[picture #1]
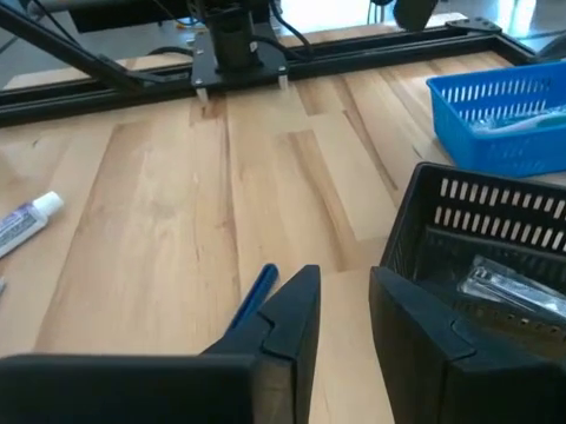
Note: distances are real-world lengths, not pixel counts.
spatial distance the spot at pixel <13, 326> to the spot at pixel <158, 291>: 9.9 centimetres
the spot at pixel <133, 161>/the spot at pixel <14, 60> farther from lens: the spot at pixel <14, 60>
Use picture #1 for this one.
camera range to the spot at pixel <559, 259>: 25.4 centimetres
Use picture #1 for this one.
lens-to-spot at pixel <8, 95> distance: 53.1 centimetres
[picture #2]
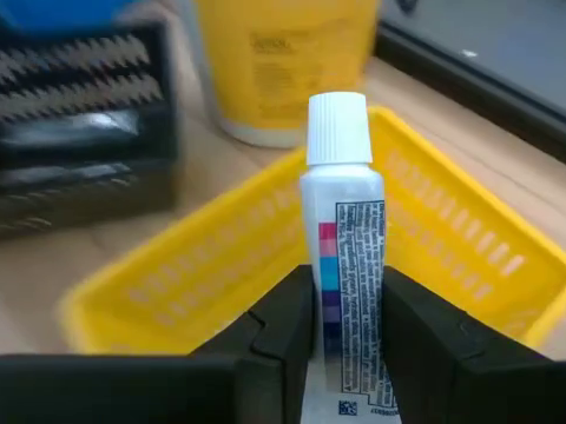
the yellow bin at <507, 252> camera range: 15.0 centimetres
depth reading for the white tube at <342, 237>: 9.2 centimetres
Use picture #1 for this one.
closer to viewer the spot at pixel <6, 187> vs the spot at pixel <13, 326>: the spot at pixel <13, 326>
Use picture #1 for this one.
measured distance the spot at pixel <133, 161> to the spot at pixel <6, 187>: 12.6 centimetres
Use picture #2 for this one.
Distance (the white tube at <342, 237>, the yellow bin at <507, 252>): 9.8 centimetres
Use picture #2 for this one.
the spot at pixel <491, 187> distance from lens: 21.8 centimetres
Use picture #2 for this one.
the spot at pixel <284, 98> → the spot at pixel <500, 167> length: 13.8 centimetres
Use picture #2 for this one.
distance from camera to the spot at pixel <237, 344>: 6.2 centimetres
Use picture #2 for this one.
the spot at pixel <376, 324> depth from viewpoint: 9.2 centimetres
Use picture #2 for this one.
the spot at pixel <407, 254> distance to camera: 19.1 centimetres
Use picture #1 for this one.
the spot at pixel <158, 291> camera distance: 28.5 centimetres
